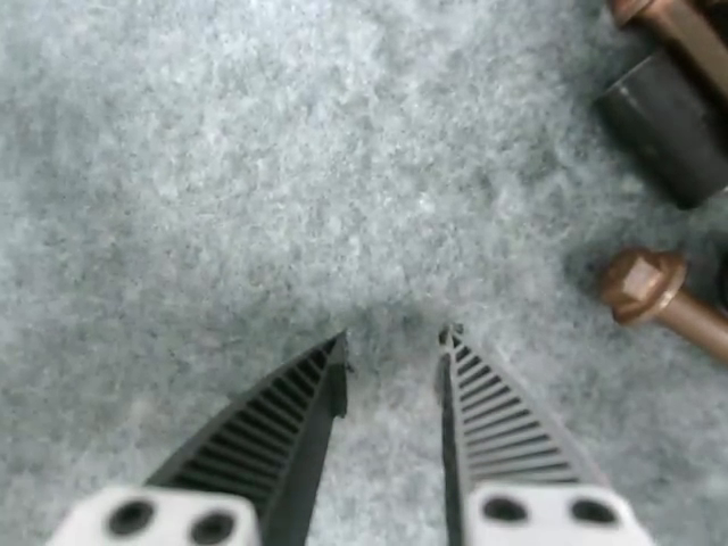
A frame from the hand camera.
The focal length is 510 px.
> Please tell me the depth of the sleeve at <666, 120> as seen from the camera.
4.9 in
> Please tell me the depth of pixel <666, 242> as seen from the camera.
5.2 in
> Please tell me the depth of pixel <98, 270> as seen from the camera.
5.9 in
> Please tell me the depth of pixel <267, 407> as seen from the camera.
4.1 in
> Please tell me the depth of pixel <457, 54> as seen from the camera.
5.5 in
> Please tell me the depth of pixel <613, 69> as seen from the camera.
5.3 in
